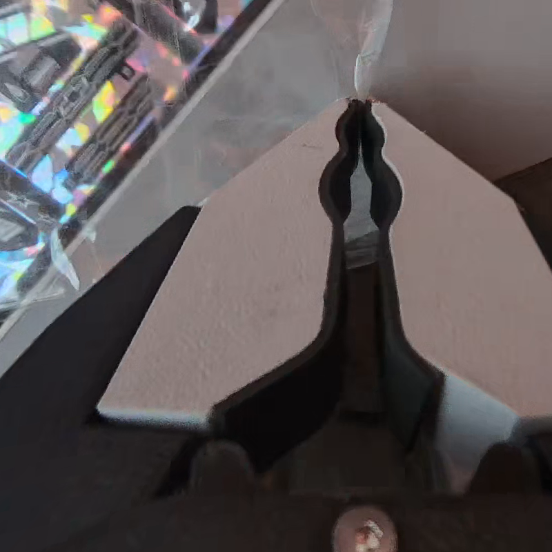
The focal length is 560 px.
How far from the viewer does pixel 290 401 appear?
0.075 m

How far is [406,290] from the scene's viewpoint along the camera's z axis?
80 mm

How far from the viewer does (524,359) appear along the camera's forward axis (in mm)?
70

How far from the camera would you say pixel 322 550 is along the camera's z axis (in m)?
0.055

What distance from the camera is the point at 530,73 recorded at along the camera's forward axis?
150 millimetres

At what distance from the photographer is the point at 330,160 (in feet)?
0.347
